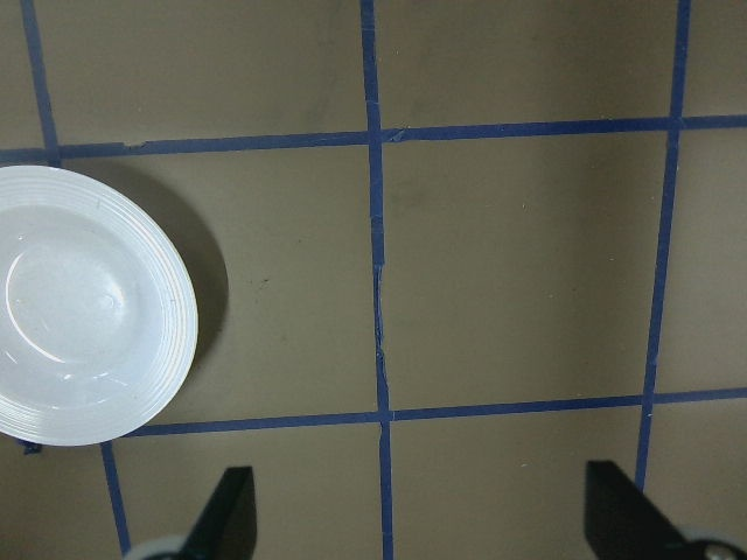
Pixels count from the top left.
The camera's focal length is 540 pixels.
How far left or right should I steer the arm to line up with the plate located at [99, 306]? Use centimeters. Around 23.4 cm left.
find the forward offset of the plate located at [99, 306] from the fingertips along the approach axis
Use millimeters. The plate located at [99, 306]: 276 mm.
